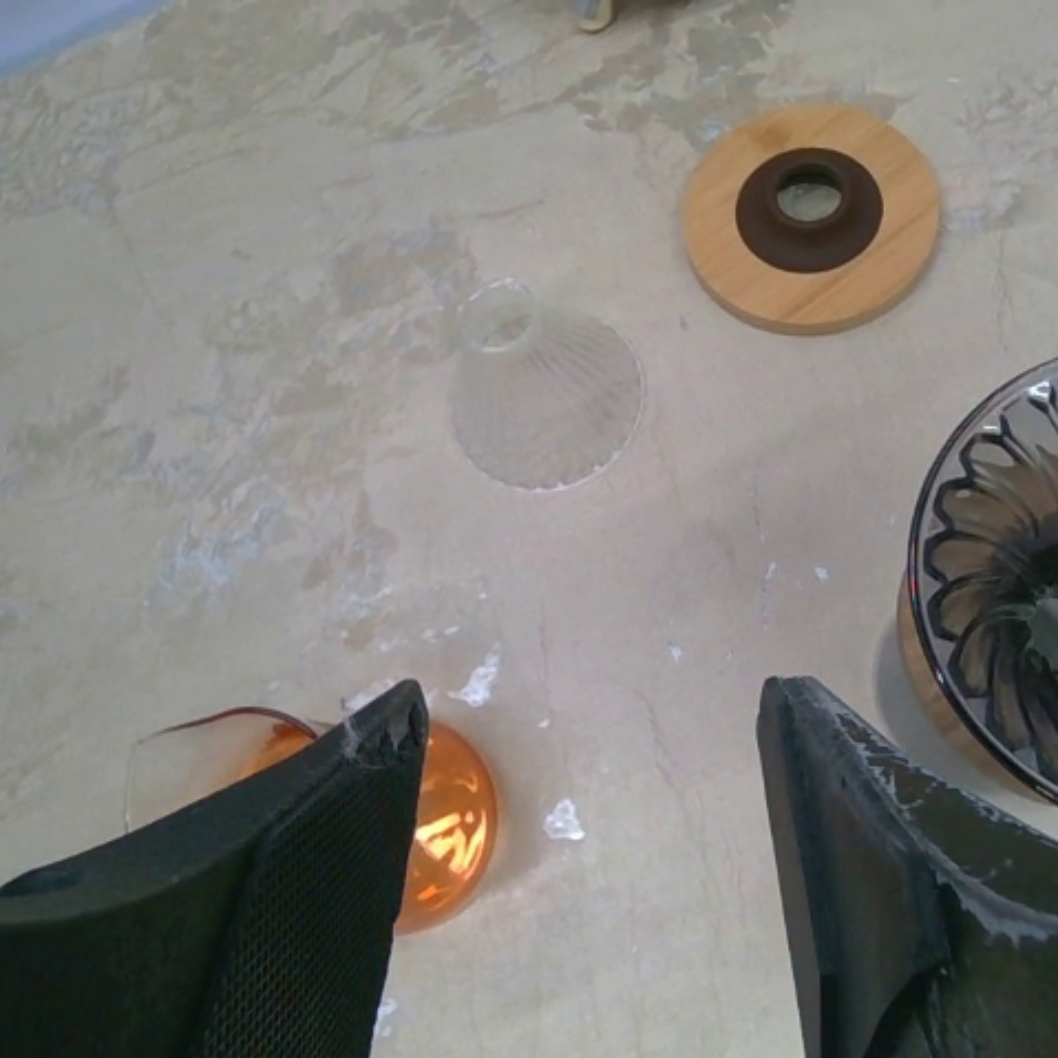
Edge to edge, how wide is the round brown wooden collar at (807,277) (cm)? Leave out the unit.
12.0
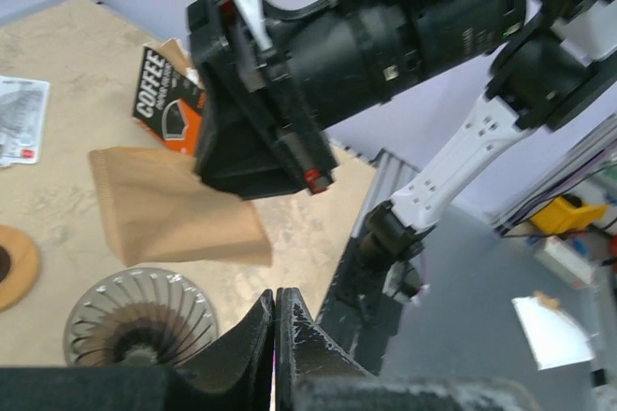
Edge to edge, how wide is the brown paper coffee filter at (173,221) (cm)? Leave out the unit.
9.1
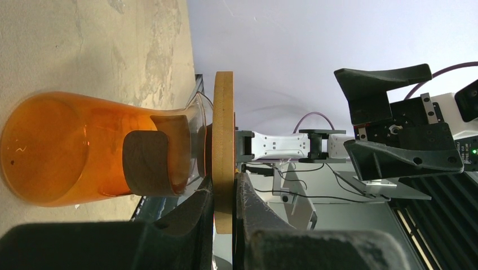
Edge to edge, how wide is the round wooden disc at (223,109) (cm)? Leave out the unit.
1.2
